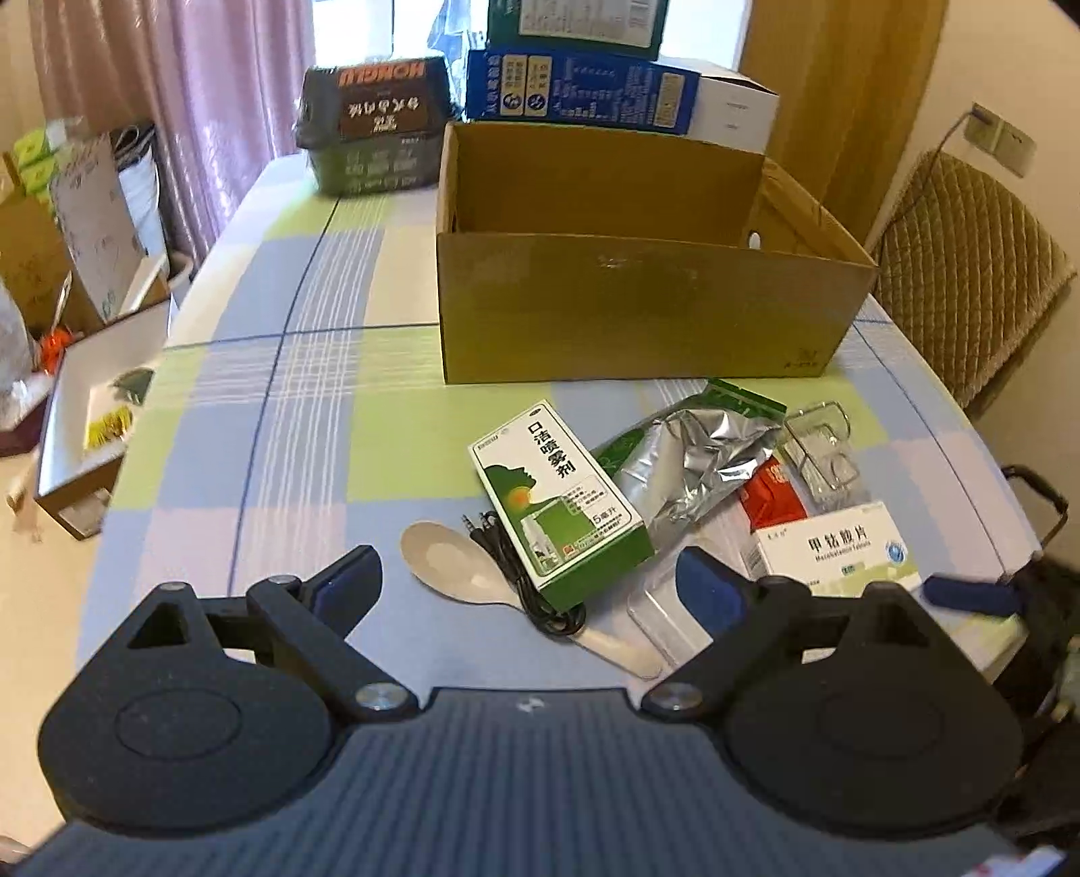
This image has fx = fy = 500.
If the brown cardboard box at <594, 251> and the green box at <575, 531> were both measured, the longer would be the brown cardboard box.
The way the brown cardboard box at <594, 251> must go, vertically in the frame, to land at the white box at <838, 552> is down.
The green box at <575, 531> sits, compared with the white box at <838, 552>, to the left in the photo.
Horizontal move in the image needed to bring the brown cardboard box at <594, 251> to the white box at <838, 552>: right.
the on-screen vertical direction for getting the green box at <575, 531> to the brown cardboard box at <594, 251> is up
